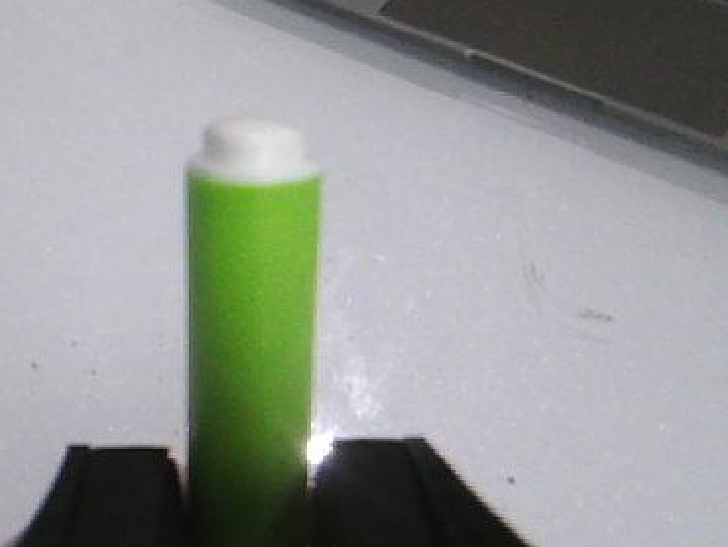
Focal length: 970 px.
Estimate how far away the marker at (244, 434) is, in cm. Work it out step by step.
Actual size: about 1.4 cm
Endpoints: (187, 434), (309, 434)
Apparent size = 309 - 187 = 122 px
Distance = focal length * actual size / apparent size = 970 * 1.4 / 122 = 11.1 cm
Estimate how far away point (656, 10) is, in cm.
39.5
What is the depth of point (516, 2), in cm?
39.9
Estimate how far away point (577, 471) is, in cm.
26.7
